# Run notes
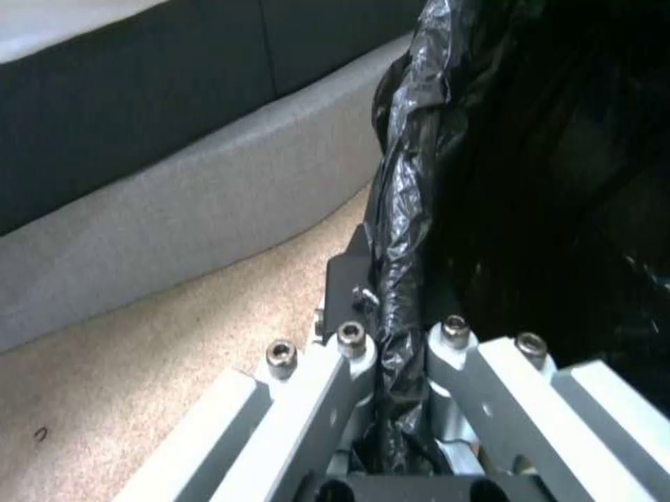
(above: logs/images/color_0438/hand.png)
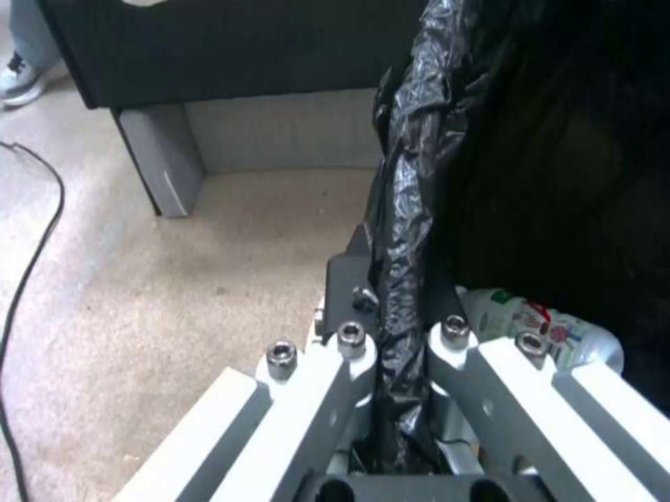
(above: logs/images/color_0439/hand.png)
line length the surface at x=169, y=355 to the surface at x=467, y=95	19.5 inches
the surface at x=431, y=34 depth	4.5 inches
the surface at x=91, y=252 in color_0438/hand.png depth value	18.2 inches
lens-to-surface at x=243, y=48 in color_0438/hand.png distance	17.1 inches
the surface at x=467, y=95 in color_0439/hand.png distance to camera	4.7 inches
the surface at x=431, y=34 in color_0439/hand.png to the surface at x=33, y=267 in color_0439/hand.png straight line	31.2 inches
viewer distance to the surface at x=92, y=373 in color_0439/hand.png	19.3 inches
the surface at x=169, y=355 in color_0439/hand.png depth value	19.5 inches
